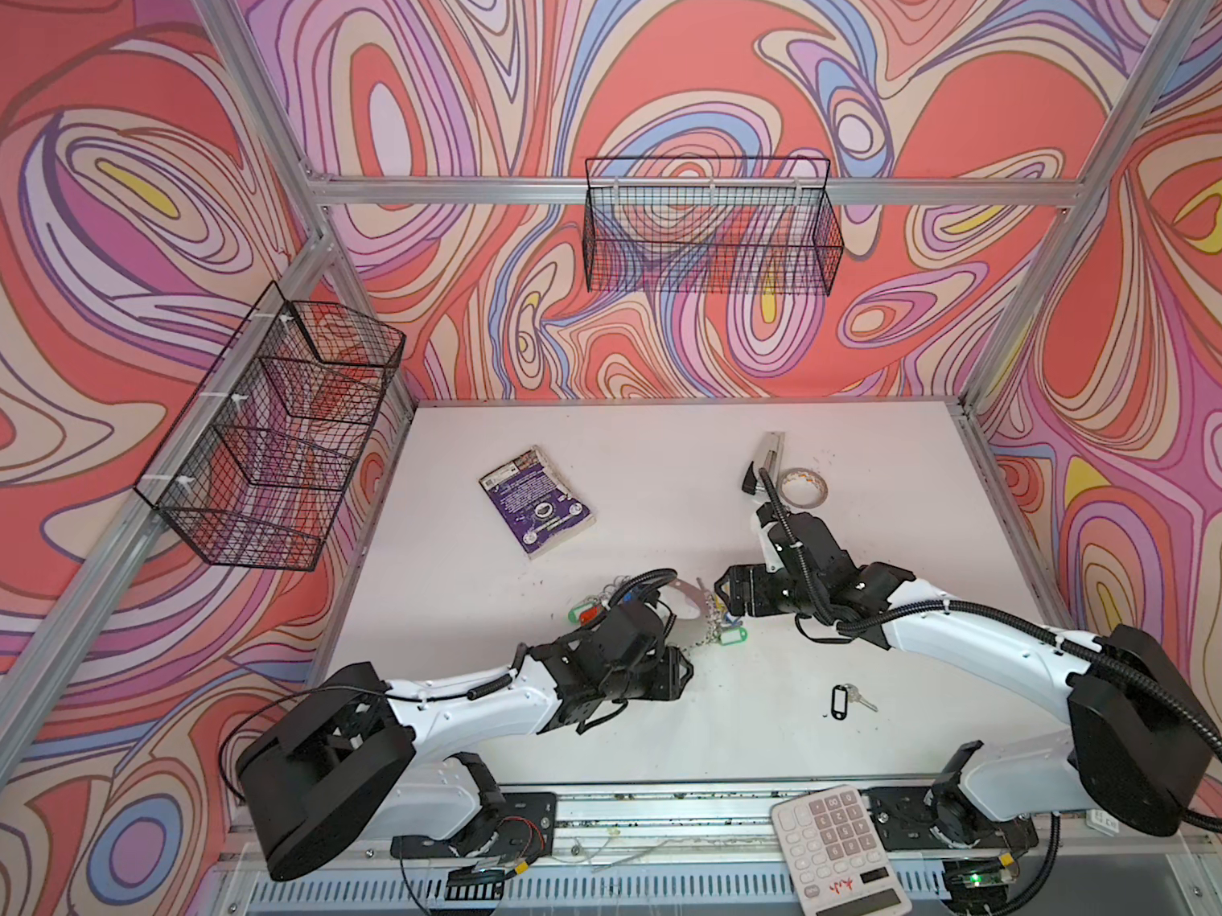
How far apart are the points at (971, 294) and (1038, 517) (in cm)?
42.9
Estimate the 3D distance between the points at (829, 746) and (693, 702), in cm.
20.1
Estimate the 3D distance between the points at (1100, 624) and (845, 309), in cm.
67.5
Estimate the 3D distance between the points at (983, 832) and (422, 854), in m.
0.66
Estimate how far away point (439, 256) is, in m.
1.02
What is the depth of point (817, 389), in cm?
128.0
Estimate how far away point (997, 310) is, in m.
1.13
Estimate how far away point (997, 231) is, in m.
1.01
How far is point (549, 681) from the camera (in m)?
0.59
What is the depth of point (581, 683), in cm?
62.2
